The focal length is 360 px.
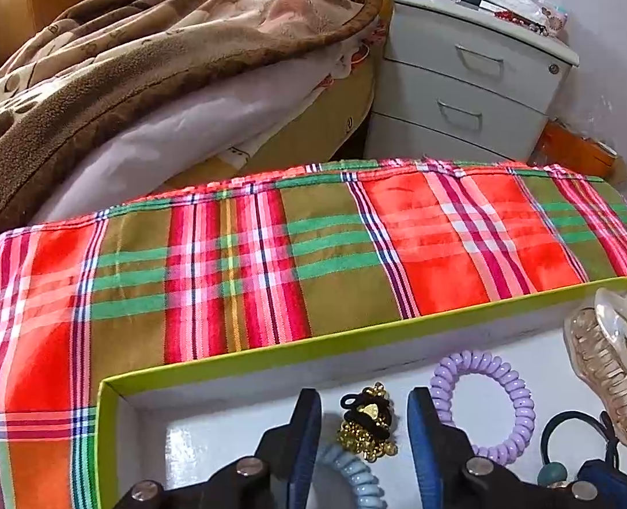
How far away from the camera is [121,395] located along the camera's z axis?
0.11 m

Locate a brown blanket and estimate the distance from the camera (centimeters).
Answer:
[109,61], 32.5 centimeters

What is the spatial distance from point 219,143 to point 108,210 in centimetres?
23.8

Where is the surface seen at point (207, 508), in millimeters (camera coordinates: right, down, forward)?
(-25, 52, 59)

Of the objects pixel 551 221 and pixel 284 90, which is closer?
pixel 551 221

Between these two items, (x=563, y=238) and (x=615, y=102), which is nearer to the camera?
(x=563, y=238)

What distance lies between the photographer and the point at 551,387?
0.13 m

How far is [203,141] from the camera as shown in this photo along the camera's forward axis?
1.255 feet

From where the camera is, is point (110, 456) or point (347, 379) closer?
point (110, 456)

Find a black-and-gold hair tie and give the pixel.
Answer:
(368,421)

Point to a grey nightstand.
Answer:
(472, 79)

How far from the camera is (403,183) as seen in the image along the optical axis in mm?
219

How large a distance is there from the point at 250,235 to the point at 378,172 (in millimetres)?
96

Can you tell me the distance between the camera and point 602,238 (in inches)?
8.24

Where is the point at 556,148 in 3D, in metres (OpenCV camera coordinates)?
(0.671, -0.335, 0.809)

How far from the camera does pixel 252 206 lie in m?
0.20

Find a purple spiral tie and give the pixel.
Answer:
(483, 407)

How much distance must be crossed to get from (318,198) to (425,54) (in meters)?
0.62

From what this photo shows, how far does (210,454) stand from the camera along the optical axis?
11.6cm

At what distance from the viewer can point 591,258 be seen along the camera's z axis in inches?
7.74

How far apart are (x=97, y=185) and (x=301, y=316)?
10.57 inches
